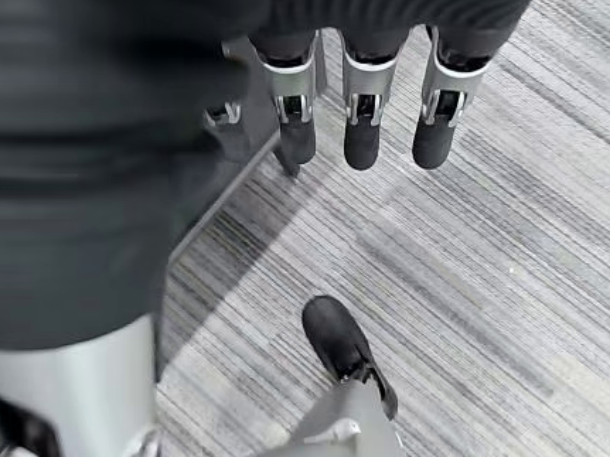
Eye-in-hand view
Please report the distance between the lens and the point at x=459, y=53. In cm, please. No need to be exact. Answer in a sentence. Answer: The depth is 11 cm.
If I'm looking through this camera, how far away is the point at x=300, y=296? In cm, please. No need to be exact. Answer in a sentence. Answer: The camera is 62 cm from the point at x=300, y=296.
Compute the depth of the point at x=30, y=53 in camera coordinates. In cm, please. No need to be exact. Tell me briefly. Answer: Maybe 5 cm.
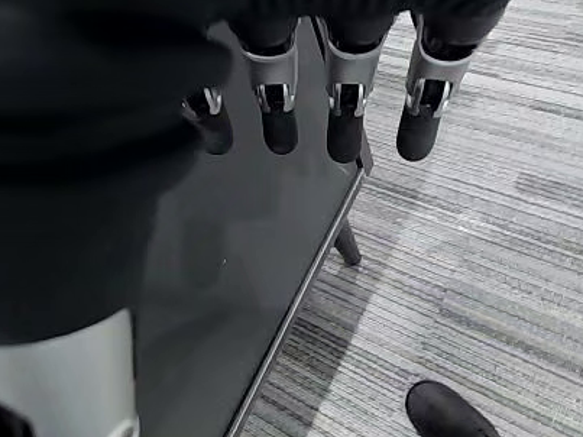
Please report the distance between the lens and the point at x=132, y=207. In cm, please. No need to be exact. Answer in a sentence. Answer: The depth is 7 cm.
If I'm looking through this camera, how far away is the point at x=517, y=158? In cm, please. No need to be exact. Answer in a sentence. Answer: The camera is 64 cm from the point at x=517, y=158.
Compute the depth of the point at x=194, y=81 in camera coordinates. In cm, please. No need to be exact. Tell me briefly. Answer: Maybe 6 cm.
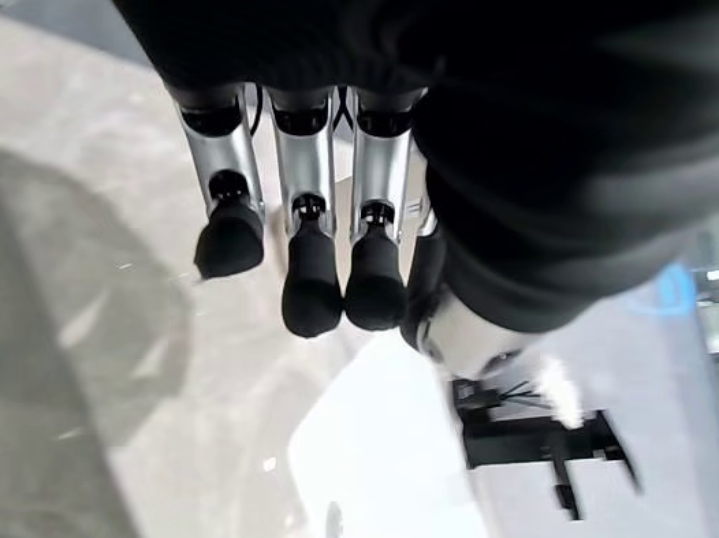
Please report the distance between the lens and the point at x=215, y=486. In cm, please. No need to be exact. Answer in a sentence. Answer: The depth is 18 cm.
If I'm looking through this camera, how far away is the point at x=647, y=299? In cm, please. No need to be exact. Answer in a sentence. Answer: The camera is 53 cm from the point at x=647, y=299.
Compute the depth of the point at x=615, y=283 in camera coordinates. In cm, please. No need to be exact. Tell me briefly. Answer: Maybe 7 cm.
